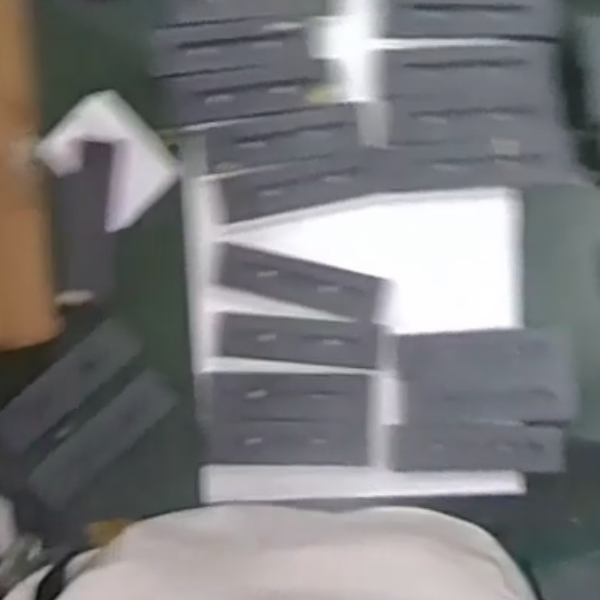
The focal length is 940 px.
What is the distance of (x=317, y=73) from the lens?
611mm

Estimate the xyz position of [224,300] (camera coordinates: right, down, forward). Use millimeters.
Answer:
(-49, 0, 616)

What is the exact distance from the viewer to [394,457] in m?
0.611

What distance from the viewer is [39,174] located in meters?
0.602

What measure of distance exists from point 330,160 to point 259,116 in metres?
0.053

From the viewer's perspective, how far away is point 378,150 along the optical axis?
2.007ft

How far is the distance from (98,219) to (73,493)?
0.178 metres

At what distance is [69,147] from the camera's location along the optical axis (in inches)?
23.98

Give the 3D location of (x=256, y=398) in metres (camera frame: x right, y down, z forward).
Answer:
(-0.029, 0.065, 0.620)

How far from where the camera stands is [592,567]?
1.387 m

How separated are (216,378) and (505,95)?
258 millimetres

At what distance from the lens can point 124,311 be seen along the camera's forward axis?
621mm

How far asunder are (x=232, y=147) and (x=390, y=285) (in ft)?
0.443

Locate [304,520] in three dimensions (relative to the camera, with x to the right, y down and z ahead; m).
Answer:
(0.003, 0.129, 0.549)

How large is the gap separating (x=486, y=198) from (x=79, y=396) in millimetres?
293

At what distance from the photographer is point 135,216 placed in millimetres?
619

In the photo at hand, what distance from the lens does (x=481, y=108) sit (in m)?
0.604

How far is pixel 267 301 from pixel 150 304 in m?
0.078
